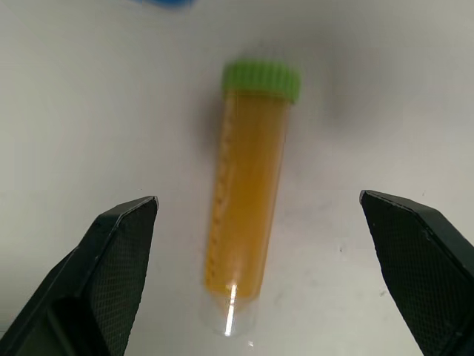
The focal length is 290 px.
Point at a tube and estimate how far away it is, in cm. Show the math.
Pixel: (248, 201)
Edge pixels: (214, 195), (274, 201)
Size in the image = √((274 − 214)² + (201 − 195)²) = 60 px
Real size ≈ 2.9 cm
Distance = focal length × real size ÷ size in the image = 290 × 2.9 ÷ 60 = 14.0 cm
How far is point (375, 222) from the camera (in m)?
0.091
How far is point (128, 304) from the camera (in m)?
0.073
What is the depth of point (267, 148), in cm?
12.9
